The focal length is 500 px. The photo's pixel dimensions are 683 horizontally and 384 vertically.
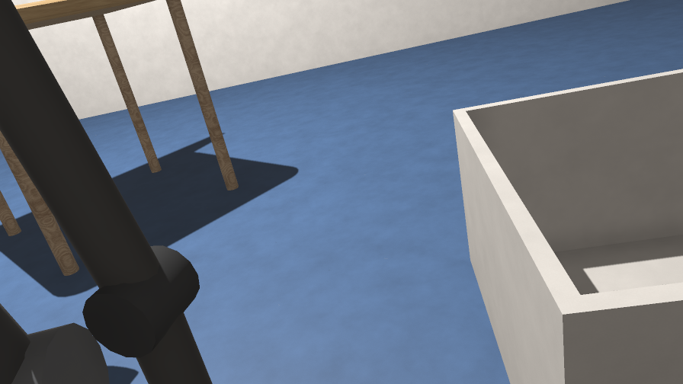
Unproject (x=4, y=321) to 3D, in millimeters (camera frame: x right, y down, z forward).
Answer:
(-196, 75, 291)

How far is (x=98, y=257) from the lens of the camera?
0.37 metres

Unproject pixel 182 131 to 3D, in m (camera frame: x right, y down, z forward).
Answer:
(-0.582, -0.222, 1.826)

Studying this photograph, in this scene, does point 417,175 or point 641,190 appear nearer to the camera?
point 641,190

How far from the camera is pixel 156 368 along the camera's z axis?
1.329 ft

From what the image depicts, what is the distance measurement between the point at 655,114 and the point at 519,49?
1444 millimetres

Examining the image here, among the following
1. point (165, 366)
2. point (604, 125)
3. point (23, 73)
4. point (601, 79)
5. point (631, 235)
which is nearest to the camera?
point (23, 73)

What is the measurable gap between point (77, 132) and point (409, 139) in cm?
94.8

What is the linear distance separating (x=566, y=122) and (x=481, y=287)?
0.23 metres

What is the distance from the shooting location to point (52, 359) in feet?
0.99

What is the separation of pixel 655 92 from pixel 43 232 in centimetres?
96.4

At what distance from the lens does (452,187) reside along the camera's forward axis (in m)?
0.93

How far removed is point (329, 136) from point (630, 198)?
0.87 meters

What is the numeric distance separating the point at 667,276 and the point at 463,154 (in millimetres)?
281

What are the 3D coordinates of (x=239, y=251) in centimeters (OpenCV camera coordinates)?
(-17.8, 10.3, 87.2)

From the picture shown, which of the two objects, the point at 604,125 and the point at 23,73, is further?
the point at 604,125

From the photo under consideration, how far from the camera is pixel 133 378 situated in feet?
2.03

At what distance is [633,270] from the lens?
609 millimetres

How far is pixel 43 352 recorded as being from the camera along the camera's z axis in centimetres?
29.9

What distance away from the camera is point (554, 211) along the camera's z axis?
0.65 meters

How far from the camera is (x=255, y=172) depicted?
1238 mm

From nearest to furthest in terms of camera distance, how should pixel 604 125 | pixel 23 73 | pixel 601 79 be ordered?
pixel 23 73
pixel 604 125
pixel 601 79

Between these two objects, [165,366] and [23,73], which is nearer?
[23,73]
